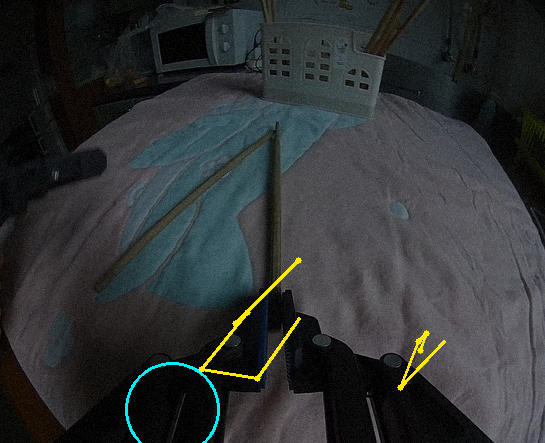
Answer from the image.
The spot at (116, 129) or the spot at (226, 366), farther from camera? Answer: The spot at (116, 129)
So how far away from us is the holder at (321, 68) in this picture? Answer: 287 millimeters
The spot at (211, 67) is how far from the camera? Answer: 768 millimeters
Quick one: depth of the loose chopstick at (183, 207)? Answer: 177 millimeters
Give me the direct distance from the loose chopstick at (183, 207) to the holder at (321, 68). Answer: 282 millimeters
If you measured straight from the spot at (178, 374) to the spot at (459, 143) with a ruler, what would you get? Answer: 491 millimeters
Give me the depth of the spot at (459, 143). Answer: 305 millimeters
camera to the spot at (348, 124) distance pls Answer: 295 millimeters
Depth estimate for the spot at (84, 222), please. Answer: 169 millimeters
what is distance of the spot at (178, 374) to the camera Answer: 60 millimeters
